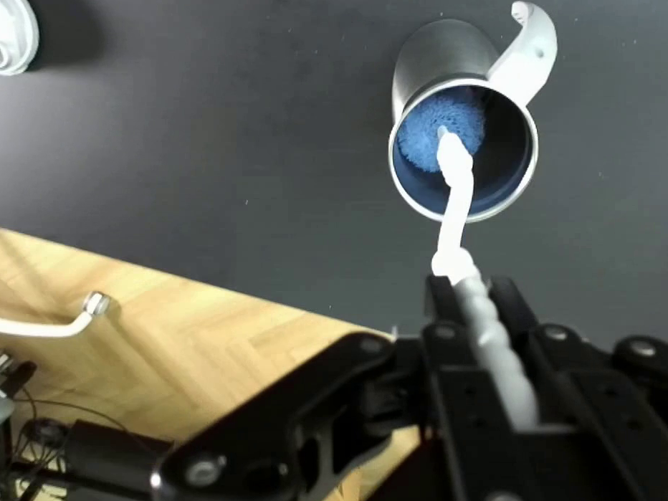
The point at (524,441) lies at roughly 90 millimetres from the camera.
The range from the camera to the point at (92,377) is 1840 millimetres.
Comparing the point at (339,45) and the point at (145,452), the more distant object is the point at (145,452).
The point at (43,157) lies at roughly 604 millimetres from the camera.
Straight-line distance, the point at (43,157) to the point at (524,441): 636 millimetres.
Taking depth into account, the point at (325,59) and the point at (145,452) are 1774 millimetres apart.
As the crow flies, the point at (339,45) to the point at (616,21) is 251 millimetres.
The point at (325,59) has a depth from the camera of 507 millimetres.
